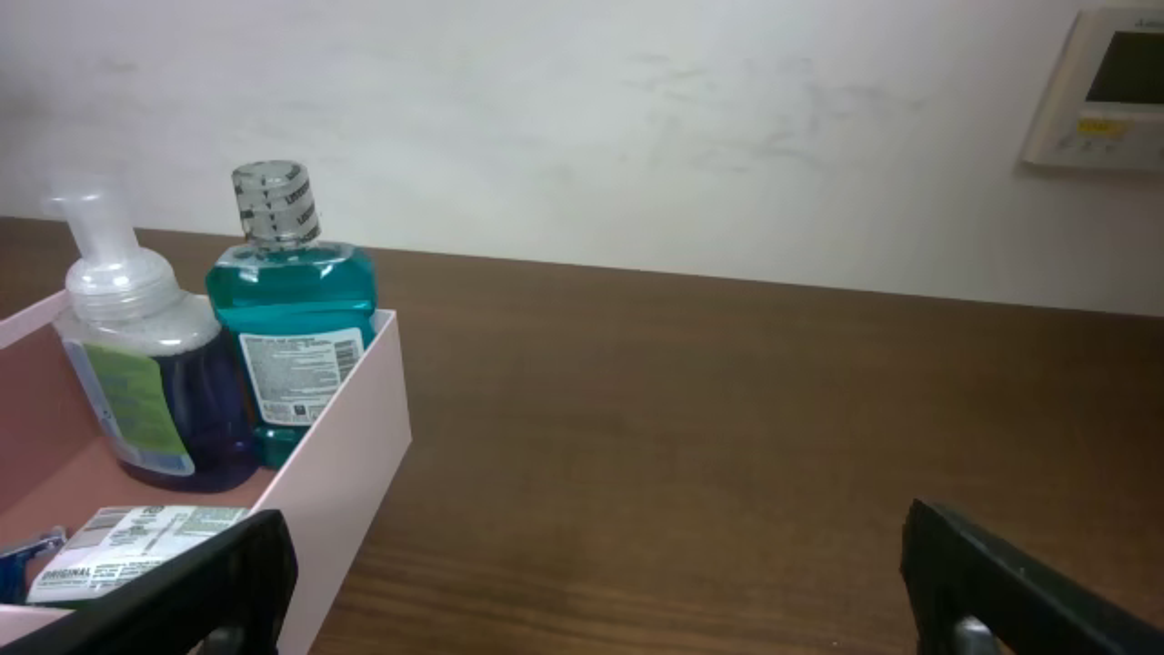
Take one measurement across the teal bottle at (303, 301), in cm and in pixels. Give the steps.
True size ≈ 7.5 cm
Endpoints: (226, 326), (374, 280)
Apparent size = √((374 - 226)² + (326 - 280)²) = 155 px
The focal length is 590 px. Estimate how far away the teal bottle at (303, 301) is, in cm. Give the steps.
Distance from the camera = focal length × true size / apparent size = 590 × 7.5 / 155 = 28.5 cm
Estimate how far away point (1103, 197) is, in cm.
54.6
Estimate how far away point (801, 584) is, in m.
0.295
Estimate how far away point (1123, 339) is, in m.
0.549
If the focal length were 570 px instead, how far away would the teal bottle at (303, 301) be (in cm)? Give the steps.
Distance from the camera = focal length × true size / apparent size = 570 × 7.5 / 155 = 27.6 cm
